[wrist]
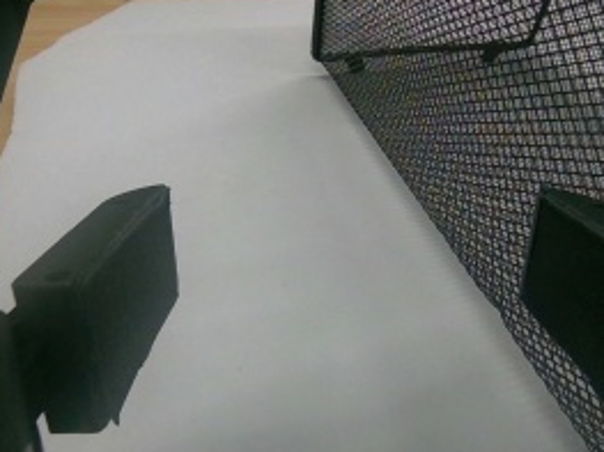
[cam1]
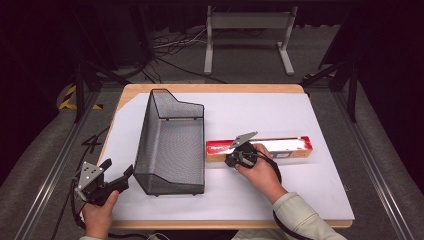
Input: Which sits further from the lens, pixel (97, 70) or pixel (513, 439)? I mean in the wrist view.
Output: Comparing pixel (97, 70) and pixel (513, 439), the more distant object is pixel (97, 70).
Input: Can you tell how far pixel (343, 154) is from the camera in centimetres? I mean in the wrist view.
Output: Measured from the camera, pixel (343, 154) is 26.2 cm away.
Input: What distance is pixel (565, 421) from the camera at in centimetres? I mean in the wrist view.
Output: In camera coordinates, pixel (565, 421) has a depth of 15.6 cm.
